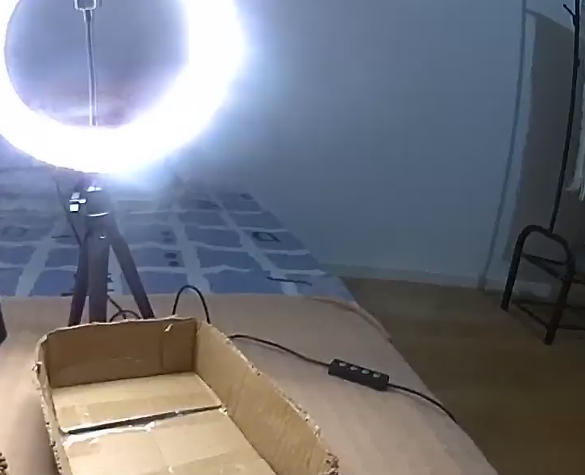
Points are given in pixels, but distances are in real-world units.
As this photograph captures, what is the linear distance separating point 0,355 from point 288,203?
147.2 cm

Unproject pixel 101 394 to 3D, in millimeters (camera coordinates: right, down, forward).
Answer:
(-180, 147, 426)

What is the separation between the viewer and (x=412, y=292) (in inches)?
78.22

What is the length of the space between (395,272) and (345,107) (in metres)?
0.714

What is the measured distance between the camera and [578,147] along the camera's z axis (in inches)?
67.15

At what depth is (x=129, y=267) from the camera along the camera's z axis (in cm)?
51.3

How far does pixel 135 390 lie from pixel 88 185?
0.706ft

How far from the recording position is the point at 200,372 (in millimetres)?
490

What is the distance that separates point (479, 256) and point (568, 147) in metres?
0.695

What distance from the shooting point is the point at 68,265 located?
32.59 inches

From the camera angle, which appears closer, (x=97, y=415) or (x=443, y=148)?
(x=97, y=415)

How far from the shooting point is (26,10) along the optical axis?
41.1 centimetres

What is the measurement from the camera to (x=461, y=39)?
1895 mm

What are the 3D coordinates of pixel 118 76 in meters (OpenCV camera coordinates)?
(-0.155, -0.162, 0.441)

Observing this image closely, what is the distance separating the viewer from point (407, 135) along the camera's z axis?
1951mm

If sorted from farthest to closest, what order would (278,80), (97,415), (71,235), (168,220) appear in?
(278,80), (168,220), (71,235), (97,415)

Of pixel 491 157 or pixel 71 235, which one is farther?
pixel 491 157

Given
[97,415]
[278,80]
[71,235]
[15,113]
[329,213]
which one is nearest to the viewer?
[97,415]

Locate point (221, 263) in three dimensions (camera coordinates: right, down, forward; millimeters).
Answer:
(-133, 49, 932)

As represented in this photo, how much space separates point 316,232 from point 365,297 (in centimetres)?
31.9

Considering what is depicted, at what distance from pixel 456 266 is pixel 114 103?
195.6cm

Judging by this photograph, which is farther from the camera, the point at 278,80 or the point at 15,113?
the point at 278,80

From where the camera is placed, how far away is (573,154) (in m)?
1.723
